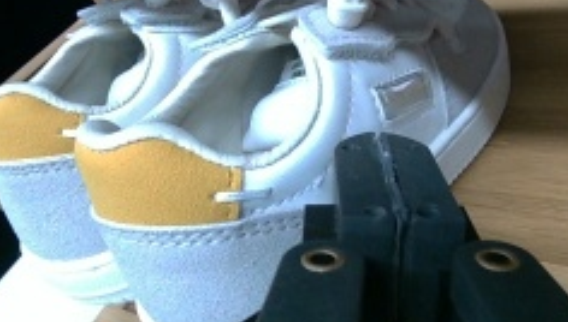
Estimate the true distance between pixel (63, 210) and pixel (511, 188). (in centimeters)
Approx. 12.7 cm.
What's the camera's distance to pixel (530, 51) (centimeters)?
Approx. 18.9 cm.
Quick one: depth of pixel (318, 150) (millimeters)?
Approx. 89 mm.
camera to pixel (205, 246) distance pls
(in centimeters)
Approx. 10.7 cm.
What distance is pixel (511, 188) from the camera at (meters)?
Approx. 0.151 m.
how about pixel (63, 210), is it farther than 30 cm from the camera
No.
